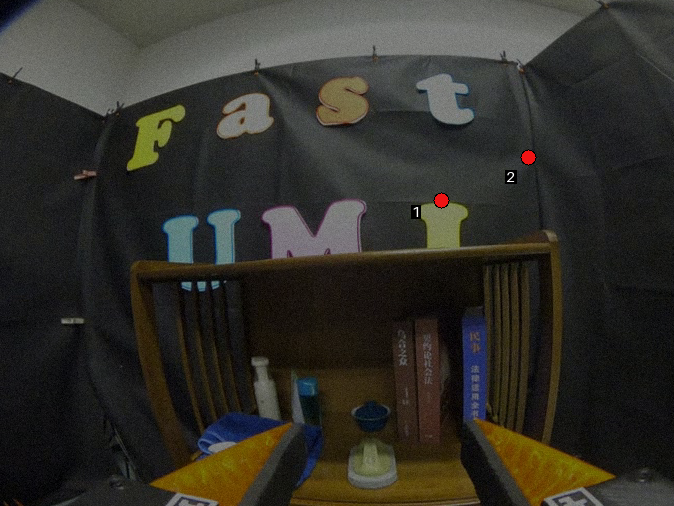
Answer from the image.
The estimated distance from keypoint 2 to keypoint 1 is 0.399 m.
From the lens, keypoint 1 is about 1.038 m away.
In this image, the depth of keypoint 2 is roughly 1.035 m.
